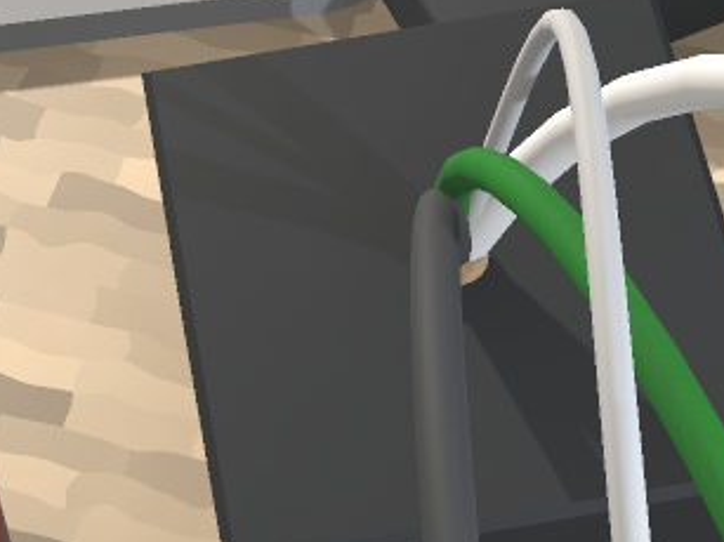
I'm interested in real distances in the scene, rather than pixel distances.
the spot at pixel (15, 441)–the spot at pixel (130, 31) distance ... 127 millimetres
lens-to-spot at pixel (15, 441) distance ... 735 millimetres
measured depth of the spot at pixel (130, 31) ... 805 millimetres
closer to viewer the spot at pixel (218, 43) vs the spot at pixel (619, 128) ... the spot at pixel (619, 128)
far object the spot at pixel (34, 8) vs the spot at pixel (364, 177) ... the spot at pixel (34, 8)
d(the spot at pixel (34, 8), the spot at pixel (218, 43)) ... 49 millimetres
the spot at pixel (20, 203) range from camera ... 776 millimetres
